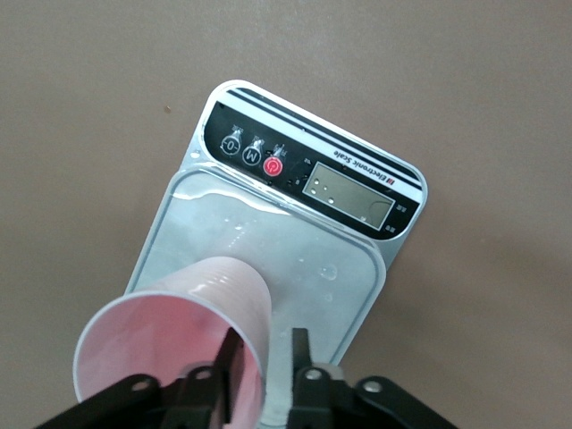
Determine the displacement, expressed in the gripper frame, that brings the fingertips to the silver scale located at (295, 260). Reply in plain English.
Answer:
Head 1.4 centimeters to the right, 3.2 centimeters up and 4.9 centimeters forward.
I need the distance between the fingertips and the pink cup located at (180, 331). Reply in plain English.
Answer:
Estimated at 7.0 centimeters.
